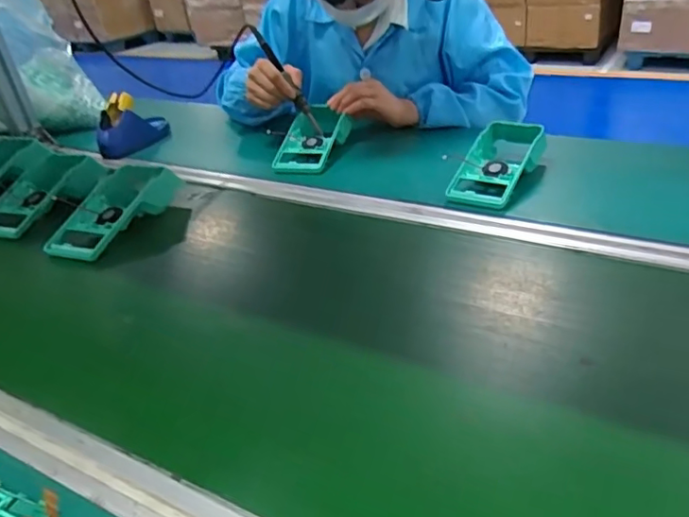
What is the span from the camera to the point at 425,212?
2.325 ft

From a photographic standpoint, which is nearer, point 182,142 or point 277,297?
point 182,142

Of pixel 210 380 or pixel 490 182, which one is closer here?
pixel 490 182

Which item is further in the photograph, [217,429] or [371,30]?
[217,429]

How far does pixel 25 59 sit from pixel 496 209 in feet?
3.102

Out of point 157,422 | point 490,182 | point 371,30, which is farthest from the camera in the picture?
point 157,422

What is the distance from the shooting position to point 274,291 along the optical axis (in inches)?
69.63

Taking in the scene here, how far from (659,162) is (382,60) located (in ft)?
1.723

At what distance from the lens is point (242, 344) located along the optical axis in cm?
172.7

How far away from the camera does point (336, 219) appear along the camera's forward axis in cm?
176.9

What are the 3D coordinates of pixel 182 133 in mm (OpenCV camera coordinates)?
(-316, -246, 1149)

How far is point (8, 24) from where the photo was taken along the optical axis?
107.2cm

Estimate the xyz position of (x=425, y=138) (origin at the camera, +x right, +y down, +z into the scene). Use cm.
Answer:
(14.5, -21.3, 100.1)

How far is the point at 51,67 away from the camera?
1135 millimetres

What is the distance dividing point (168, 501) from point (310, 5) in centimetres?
88.9

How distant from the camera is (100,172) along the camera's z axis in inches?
35.53

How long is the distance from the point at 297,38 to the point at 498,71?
1.230 ft

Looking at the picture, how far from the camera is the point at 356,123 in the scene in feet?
3.135

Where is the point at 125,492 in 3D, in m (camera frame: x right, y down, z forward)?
(-0.153, 0.164, 0.412)

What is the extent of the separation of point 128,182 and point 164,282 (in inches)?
25.41

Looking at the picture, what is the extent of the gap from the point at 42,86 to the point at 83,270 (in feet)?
1.221

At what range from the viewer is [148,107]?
1056 mm

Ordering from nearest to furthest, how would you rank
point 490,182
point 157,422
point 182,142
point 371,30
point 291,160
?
point 490,182
point 291,160
point 371,30
point 182,142
point 157,422
